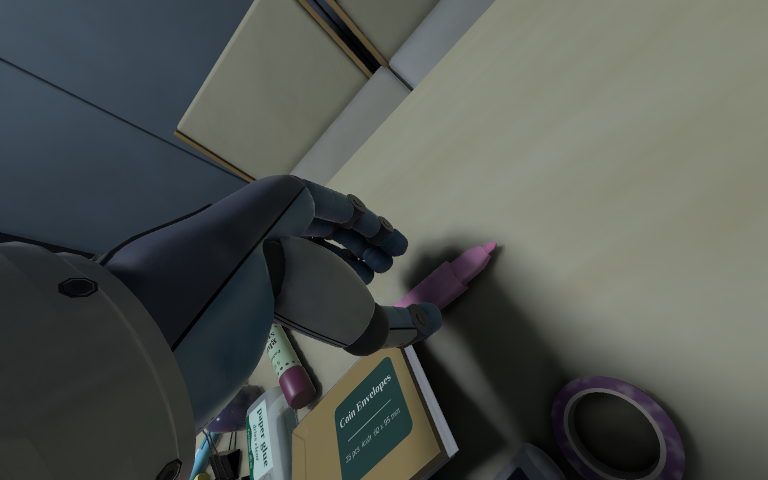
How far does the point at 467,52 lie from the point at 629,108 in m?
0.140

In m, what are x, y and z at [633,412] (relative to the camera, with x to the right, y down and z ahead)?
(0.094, 0.065, 0.110)

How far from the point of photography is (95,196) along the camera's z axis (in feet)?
4.442

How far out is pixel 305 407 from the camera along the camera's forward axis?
0.220 m

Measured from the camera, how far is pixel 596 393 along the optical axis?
0.389ft

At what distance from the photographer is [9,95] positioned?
1.028m

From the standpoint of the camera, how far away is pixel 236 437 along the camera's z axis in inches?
10.33

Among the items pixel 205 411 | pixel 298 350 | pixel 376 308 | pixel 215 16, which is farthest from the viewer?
pixel 215 16

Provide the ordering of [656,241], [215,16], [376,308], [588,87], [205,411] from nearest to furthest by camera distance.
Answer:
[205,411], [376,308], [656,241], [588,87], [215,16]

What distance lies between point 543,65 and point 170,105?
147.4 cm

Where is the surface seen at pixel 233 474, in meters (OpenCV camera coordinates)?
(-0.123, 0.192, 0.240)

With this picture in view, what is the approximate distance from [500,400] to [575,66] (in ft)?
0.630

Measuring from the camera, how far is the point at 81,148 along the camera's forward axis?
1.206 meters

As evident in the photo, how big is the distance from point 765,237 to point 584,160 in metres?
0.070

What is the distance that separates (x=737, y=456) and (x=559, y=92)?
177 mm

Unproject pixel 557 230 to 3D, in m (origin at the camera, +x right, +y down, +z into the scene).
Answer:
(0.088, -0.005, 0.149)

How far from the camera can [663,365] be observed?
0.109m

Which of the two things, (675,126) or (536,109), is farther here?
(536,109)

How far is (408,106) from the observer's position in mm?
268

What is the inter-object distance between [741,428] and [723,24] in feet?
0.554

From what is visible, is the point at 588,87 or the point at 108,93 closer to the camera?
the point at 588,87

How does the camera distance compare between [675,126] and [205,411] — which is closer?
[205,411]

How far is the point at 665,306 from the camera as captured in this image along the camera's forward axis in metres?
0.114
